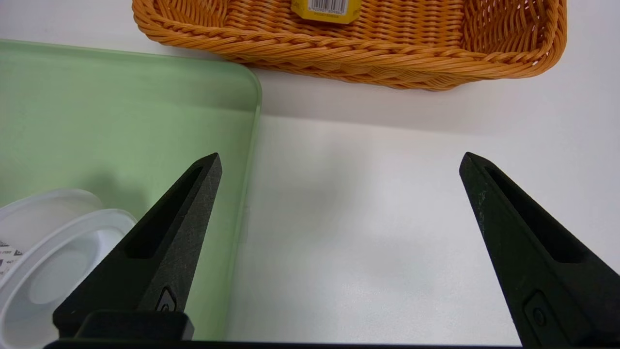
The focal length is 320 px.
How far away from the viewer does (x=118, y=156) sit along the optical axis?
279mm

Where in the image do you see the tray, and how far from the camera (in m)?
(121,125), 0.287 m

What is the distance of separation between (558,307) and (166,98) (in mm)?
313

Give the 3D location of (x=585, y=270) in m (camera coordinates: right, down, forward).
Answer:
(0.060, 0.021, 0.069)

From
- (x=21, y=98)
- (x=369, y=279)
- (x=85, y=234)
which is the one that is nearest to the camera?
(x=85, y=234)

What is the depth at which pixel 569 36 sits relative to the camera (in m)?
0.312

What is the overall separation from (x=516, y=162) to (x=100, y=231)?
1.102 feet

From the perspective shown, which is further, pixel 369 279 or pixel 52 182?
pixel 52 182

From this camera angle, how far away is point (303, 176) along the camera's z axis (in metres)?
0.276

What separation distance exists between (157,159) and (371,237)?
0.199 meters

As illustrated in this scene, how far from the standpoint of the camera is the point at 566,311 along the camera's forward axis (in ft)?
0.212

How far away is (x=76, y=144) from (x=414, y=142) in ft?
1.006

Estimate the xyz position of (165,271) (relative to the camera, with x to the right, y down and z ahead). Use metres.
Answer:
(-0.034, 0.022, 0.073)

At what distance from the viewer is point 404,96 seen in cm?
29.5

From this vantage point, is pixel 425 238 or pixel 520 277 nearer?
pixel 520 277

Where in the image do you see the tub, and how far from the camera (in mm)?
(58, 252), 190 mm

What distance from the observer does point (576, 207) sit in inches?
10.53

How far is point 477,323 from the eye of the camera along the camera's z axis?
245 millimetres

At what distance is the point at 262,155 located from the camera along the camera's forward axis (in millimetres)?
281

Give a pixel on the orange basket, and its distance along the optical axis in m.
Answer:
[388, 48], 0.204 m
